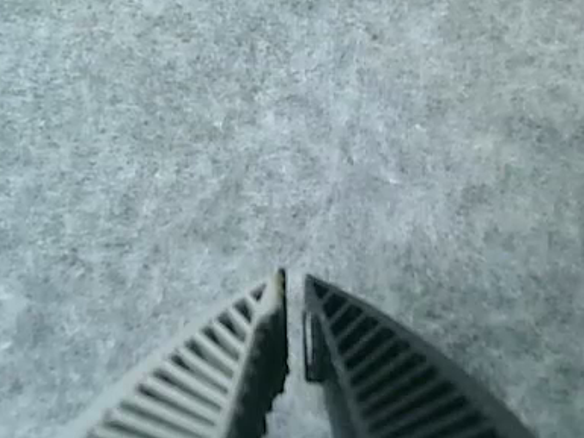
[INFO] line length the surface at (528, 196) to the surface at (122, 84): 0.13 m
[INFO] Euclidean distance the surface at (539, 241) to the surface at (204, 21): 0.12 m
[INFO] distance from the surface at (474, 99) to the surface at (237, 128): 0.07 m
[INFO] depth at the surface at (237, 128): 0.20 m
